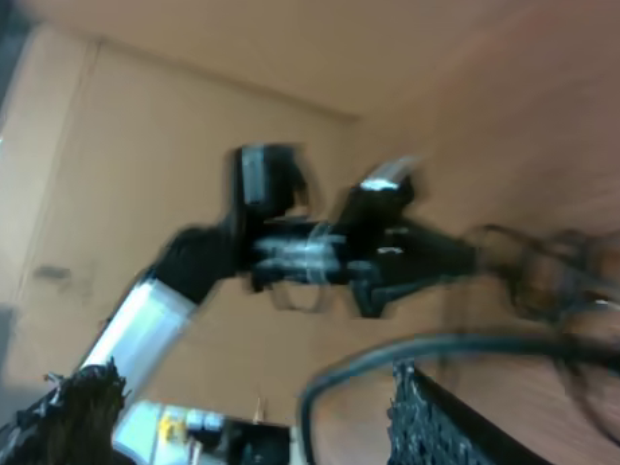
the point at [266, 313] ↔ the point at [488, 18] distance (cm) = 72.3
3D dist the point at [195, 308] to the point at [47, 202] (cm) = 76.4
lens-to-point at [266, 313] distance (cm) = 102.9
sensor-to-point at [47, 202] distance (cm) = 93.5
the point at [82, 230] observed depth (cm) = 94.5
